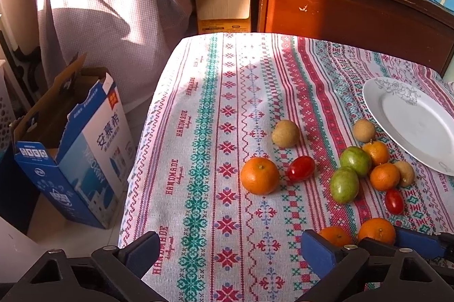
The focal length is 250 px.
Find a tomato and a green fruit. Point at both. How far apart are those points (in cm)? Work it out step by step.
Tomato: pixel (302, 167), depth ≈ 22.4 cm
Green fruit: pixel (343, 183), depth ≈ 20.6 cm
Difference in the image plane ≈ 3.6 cm
Depth difference = 22.4 − 20.6 = 1.8 cm
Total distance = √(difference in the image plane² + depth difference²) = √(3.6² + 1.8²) = 4.0 cm
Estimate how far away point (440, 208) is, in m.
0.214
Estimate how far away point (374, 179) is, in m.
0.221
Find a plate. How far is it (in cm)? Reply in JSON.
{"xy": [407, 114], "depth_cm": 30.9}
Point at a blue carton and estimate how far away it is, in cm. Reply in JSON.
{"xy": [74, 143], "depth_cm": 38.2}
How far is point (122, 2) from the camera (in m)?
0.393
